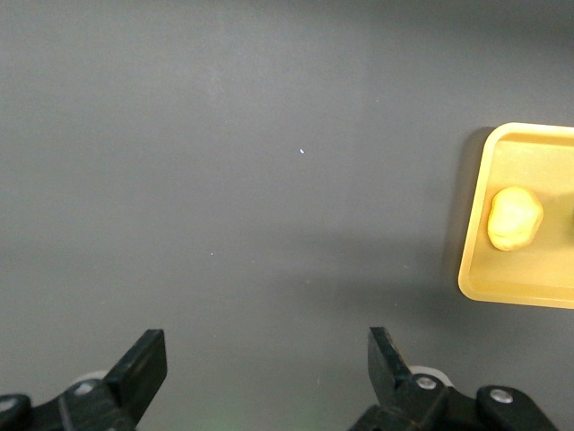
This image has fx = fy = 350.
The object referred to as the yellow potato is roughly 8.8 cm long.
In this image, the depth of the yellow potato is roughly 47.5 cm.
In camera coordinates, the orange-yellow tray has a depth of 50.2 cm.
